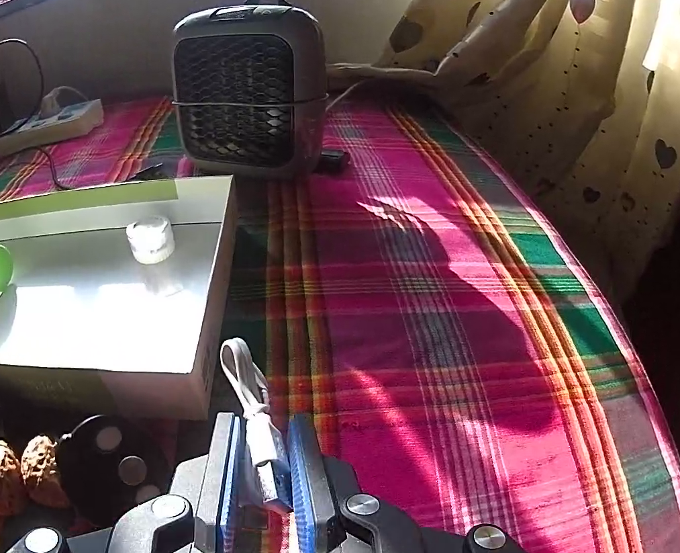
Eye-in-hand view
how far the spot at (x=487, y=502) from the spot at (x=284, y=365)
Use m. The distance is about 0.109 m.
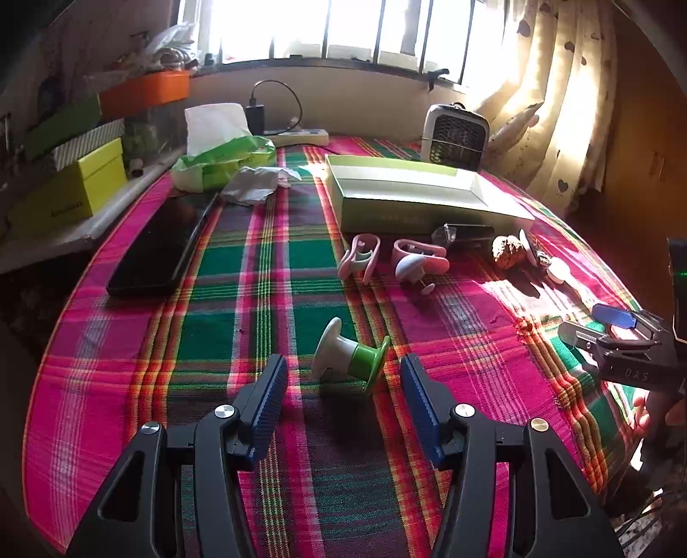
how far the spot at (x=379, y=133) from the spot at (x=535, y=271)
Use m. The distance is about 0.605 m.
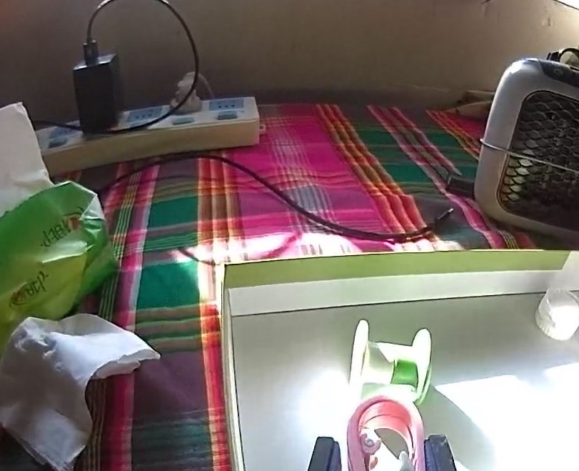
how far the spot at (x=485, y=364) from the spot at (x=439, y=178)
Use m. The distance is about 0.213 m.
